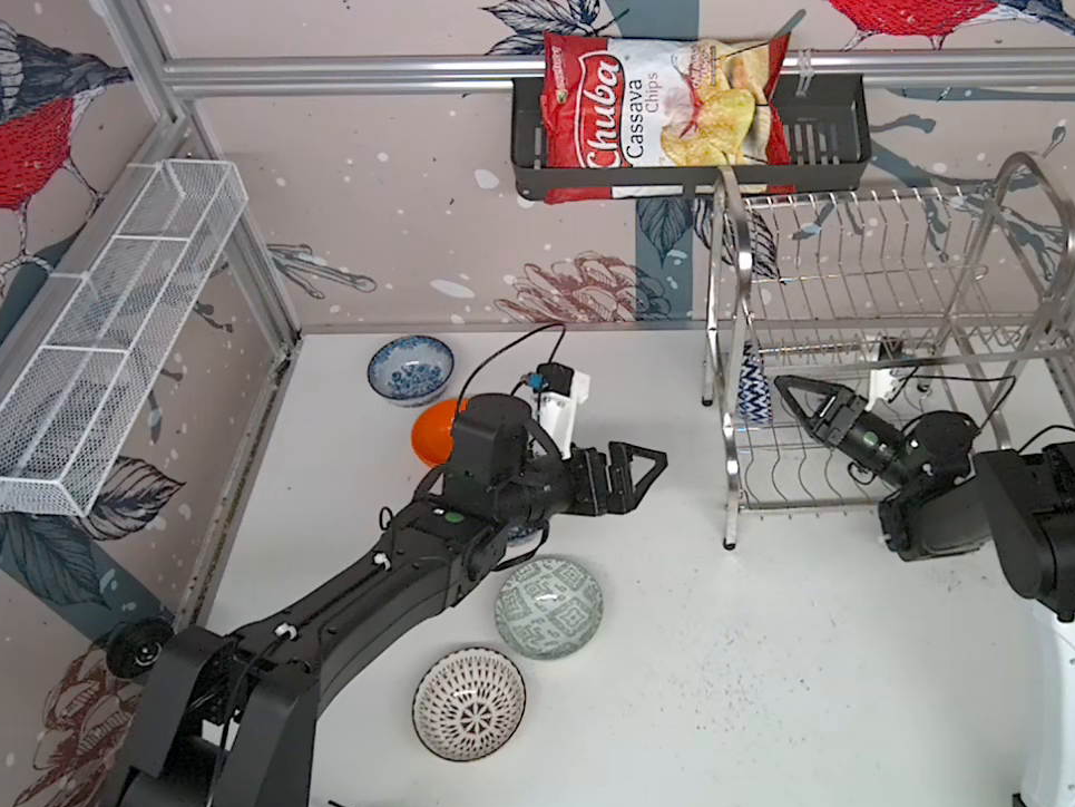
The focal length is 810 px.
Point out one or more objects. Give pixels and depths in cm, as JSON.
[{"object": "black wire shelf basket", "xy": [819, 168], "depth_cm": 96.4}, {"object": "brown white patterned bowl", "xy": [468, 702], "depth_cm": 86.0}, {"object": "blue floral white bowl", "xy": [411, 369], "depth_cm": 117.7}]
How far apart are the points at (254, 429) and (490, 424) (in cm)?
68.1
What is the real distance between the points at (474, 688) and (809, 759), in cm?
35.8
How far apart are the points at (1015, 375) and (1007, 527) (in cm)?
30.0
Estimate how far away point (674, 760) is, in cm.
83.2
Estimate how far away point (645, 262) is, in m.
1.225
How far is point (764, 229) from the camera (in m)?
1.185
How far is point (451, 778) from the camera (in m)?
0.836
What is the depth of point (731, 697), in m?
0.874
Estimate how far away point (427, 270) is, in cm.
122.7
